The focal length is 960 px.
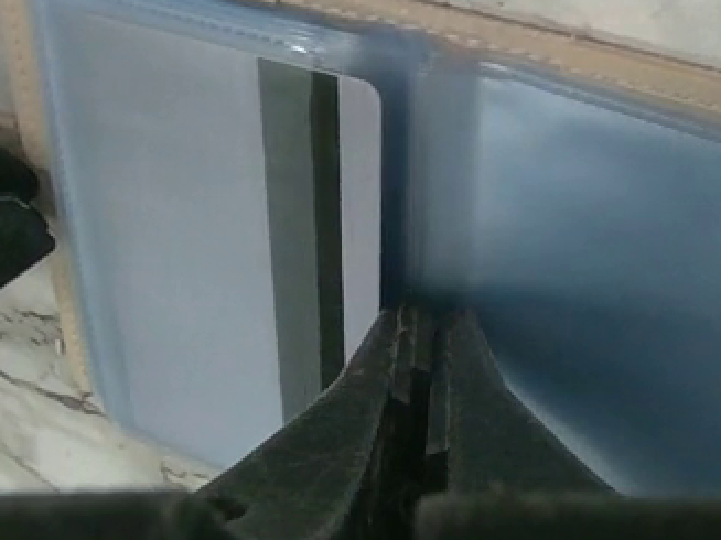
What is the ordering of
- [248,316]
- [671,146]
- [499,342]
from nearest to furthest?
[671,146]
[499,342]
[248,316]

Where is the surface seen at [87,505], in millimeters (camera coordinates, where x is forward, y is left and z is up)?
(36, 10, -8)

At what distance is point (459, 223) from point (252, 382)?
0.061 metres

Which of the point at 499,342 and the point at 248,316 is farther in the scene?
the point at 248,316

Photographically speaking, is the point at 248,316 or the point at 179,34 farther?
the point at 248,316

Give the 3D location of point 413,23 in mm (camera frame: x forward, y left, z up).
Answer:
(129, -7, 34)

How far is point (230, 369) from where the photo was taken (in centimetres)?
18.4

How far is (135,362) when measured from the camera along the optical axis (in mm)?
199

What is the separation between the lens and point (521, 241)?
0.136m

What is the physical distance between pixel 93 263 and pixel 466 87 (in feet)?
0.300

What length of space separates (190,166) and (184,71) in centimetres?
1.7

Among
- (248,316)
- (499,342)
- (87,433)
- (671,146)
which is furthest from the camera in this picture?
(87,433)

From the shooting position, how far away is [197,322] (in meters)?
0.182

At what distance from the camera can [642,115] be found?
11.8 centimetres

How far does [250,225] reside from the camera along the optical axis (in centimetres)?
16.2

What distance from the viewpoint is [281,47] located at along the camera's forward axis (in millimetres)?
141

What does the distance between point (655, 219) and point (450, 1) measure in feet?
0.131

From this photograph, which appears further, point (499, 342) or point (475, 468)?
point (499, 342)

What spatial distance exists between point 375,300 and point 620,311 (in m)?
0.041

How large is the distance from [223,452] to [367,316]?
5.7 centimetres

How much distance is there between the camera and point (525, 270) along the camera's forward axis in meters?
0.138

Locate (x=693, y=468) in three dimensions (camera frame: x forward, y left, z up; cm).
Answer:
(14.0, -5.0, -3.0)

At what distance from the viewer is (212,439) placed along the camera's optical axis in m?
0.199
